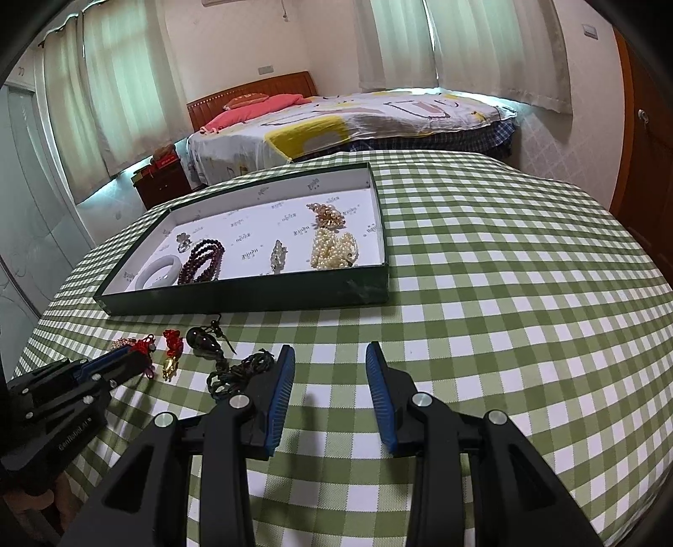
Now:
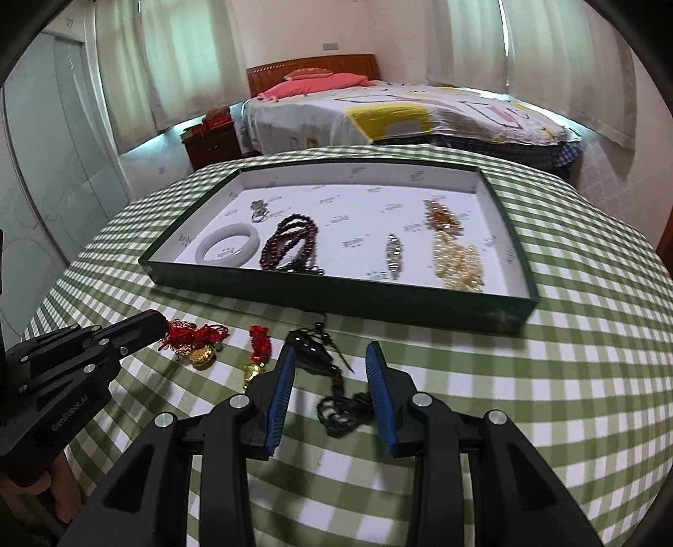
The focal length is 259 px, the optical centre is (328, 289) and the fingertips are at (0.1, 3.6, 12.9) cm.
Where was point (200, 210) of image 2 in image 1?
[139, 250]
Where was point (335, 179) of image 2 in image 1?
[245, 202]
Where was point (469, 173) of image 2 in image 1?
[361, 170]
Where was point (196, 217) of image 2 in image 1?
[136, 256]
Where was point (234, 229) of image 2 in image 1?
[164, 261]
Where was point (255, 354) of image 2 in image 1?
[170, 350]
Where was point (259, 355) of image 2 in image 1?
[172, 351]
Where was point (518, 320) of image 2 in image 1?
[376, 288]
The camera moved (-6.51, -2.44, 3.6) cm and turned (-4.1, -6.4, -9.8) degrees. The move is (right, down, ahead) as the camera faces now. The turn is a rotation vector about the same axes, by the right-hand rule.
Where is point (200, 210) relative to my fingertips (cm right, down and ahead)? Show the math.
Same point in image 1: (139, 250)
Lens distortion: too large to triangulate
Depth: about 28.1 cm
Right of the camera: about -15.8 cm
Down from the camera: about -9.7 cm
Offset = (right, down, depth) - fingertips = (-15.8, -9.7, 28.1) - (0.1, 3.6, 12.9) = (-15.9, -13.3, 15.2) cm
Would the fingertips close on that exact spot? no
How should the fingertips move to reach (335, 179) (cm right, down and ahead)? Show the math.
Same point in image 1: (245, 202)
Lens distortion: too large to triangulate
Depth: about 31.0 cm
Right of the camera: about 0.8 cm
Down from the camera: about -14.1 cm
Offset = (right, down, depth) - fingertips = (0.8, -14.1, 31.0) - (0.1, 3.6, 12.9) = (0.7, -17.7, 18.1) cm
Would the fingertips close on that exact spot? no
